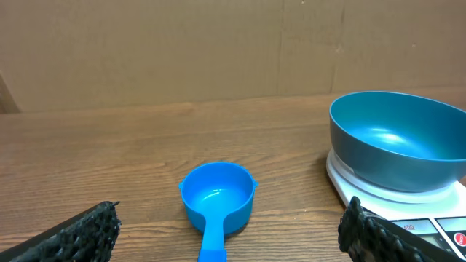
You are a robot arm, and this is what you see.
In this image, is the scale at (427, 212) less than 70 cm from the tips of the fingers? Yes
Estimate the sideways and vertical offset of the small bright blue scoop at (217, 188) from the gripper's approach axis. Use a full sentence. The in-plane displacement from the gripper axis to the small bright blue scoop at (217, 188) amounts to 2.2 cm to the left and 13.7 cm down.
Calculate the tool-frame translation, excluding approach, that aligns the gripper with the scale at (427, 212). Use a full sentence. Aligning the claw with the scale at (427, 212) in the gripper's own frame takes 21.8 cm to the right and 12.5 cm down.
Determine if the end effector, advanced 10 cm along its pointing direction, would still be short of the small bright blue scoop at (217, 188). Yes
